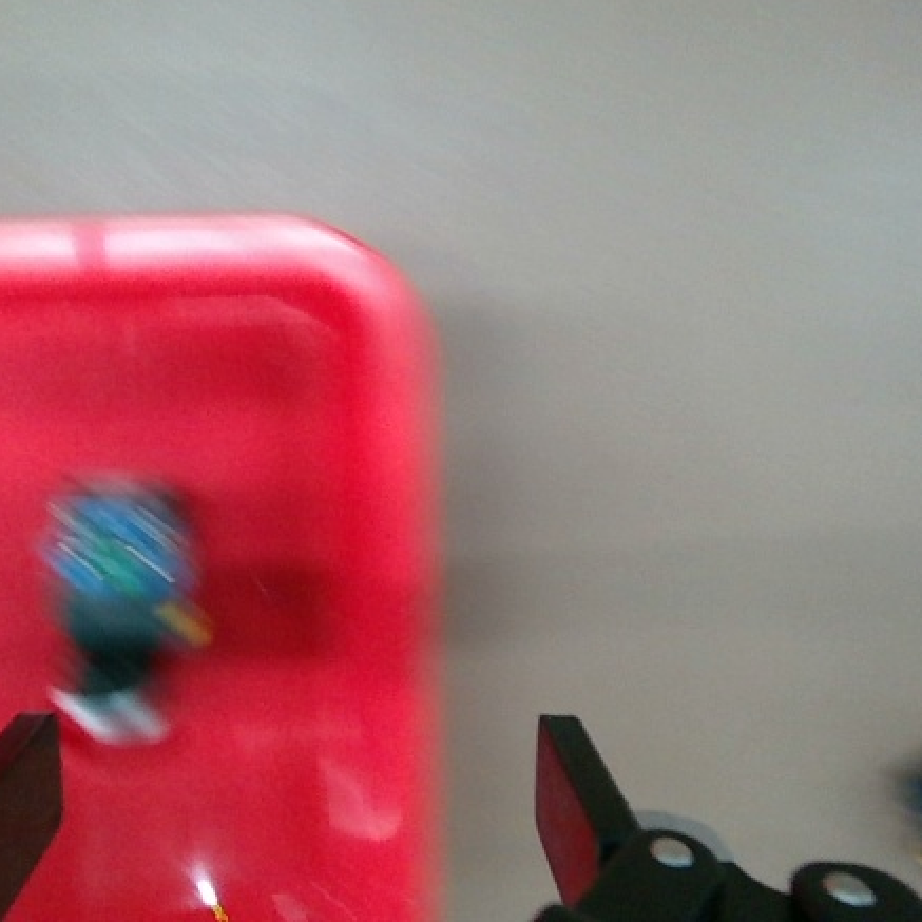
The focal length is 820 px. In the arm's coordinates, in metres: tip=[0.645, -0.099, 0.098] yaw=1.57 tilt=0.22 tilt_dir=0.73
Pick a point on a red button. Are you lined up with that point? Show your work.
Red button: pixel (119, 598)
Where the gripper would land: (272, 532)
Gap right in the image ≈ -0.047 m
Gap up in the image ≈ -0.009 m
Image right, in the arm's axes = (cos(yaw), sin(yaw)) = (cos(1.57), sin(1.57)) = (0.001, 1.000)
Image up, in the arm's axes = (-sin(yaw), cos(yaw)) = (-1.000, 0.001)
Move = gap right × image right + gap up × image up = -0.047 × (0.001, 1.000) + (-0.009) × (-1.000, 0.001) = (0.009, -0.047) m
Goal = tip + move = (0.645, -0.099) + (0.009, -0.047) = (0.654, -0.146) m
Length of the move = √(0.009² + (-0.047)²) = 0.048 m
Lined up (within 0.02 m)? 0.048 ≥ 0.02, so no
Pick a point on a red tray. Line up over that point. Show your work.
Red tray: pixel (368, 332)
Where the gripper would land: (272, 532)
Gap right in the image ≈ 0.029 m
Gap up in the image ≈ 0.068 m
Image right, in the arm's axes = (cos(yaw), sin(yaw)) = (cos(1.57), sin(1.57)) = (0.001, 1.000)
Image up, in the arm's axes = (-sin(yaw), cos(yaw)) = (-1.000, 0.001)
Move = gap right × image right + gap up × image up = 0.029 × (0.001, 1.000) + 0.068 × (-1.000, 0.001) = (-0.068, 0.029) m
Goal = tip + move = (0.645, -0.099) + (-0.068, 0.029) = (0.577, -0.070) m
Length of the move = √((-0.068)² + 0.029²) = 0.074 m
Lined up already (within 0.02 m)? 0.074 ≥ 0.02, so no
